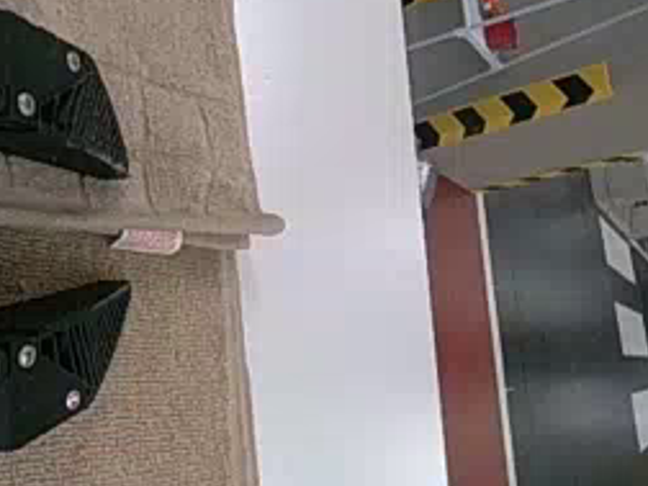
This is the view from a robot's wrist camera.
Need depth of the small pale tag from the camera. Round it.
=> 22 centimetres
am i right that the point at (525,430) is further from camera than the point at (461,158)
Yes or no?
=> Yes
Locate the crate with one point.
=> Not in frame
